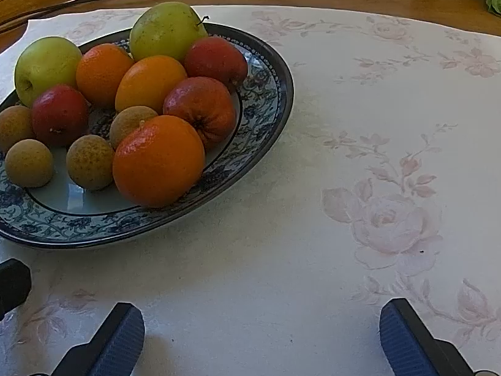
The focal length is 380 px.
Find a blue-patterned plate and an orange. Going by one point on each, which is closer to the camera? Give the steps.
Blue-patterned plate: at (59, 214), depth ≈ 14.7 cm
Orange: at (158, 161), depth ≈ 12.5 cm
Compare the depths: 12.5 < 14.7
Closer: orange
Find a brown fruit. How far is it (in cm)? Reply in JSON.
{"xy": [11, 125], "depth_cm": 15.8}
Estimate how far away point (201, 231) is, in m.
0.15
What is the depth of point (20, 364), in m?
0.11
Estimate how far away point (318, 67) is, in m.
0.22
